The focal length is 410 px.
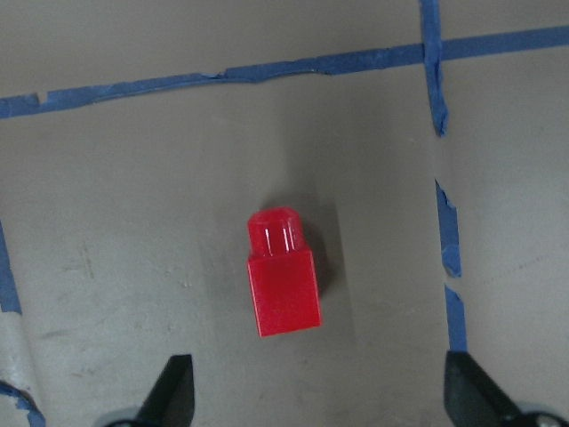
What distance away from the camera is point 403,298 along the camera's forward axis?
0.748ft

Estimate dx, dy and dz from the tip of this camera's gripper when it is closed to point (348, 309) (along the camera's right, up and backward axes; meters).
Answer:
(0.022, 0.005, -0.067)

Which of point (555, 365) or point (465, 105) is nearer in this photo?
point (465, 105)

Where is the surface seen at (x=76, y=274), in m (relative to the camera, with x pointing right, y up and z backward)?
(-0.110, -0.032, -0.217)

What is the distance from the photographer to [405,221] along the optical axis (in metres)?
0.222

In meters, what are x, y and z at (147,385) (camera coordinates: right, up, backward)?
(-0.077, -0.095, -0.228)

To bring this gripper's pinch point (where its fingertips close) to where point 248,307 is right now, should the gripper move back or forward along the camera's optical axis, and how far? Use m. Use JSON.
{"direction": "forward", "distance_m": 0.065}

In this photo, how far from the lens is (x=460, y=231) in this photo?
0.224m

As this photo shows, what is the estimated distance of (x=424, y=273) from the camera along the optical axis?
227 millimetres

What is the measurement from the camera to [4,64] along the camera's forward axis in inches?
7.95

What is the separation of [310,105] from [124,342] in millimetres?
161

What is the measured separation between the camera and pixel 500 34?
0.211 metres

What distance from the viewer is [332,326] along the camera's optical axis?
0.229 metres

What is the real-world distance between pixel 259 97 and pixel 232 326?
122 millimetres

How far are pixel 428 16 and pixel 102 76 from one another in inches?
6.53

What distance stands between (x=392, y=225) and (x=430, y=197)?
0.025m

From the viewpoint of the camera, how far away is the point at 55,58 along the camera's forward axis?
0.665 ft

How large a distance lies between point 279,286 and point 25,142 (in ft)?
0.481

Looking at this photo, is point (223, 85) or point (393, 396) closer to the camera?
point (223, 85)

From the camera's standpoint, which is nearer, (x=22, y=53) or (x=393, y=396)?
(x=22, y=53)

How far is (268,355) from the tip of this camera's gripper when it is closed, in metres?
0.075

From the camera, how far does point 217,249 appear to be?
22.0 cm

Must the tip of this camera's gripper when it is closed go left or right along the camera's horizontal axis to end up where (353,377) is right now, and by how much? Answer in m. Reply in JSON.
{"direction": "right", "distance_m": 0.026}

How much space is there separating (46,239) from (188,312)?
0.083 meters

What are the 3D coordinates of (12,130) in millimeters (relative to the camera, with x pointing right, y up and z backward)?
(-137, 42, -206)
